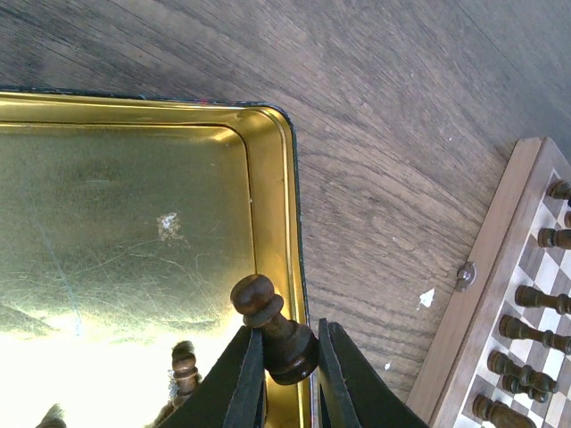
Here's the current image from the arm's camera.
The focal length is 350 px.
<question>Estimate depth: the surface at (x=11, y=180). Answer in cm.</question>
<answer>Roughly 14 centimetres.</answer>
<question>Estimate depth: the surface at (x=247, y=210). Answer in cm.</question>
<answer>Roughly 19 centimetres.</answer>
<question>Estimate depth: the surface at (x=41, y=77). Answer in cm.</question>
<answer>Roughly 14 centimetres.</answer>
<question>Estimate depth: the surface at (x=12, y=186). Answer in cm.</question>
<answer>Roughly 14 centimetres.</answer>
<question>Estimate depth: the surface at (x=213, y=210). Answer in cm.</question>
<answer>Roughly 18 centimetres.</answer>
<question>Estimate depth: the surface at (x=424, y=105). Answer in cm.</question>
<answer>Roughly 25 centimetres.</answer>
